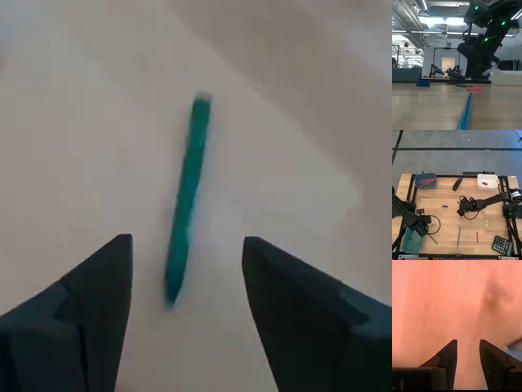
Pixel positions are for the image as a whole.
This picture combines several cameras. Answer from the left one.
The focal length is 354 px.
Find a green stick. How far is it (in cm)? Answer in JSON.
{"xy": [183, 196], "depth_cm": 14.8}
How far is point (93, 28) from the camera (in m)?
0.171
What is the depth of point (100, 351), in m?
0.076
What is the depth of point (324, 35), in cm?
17.0
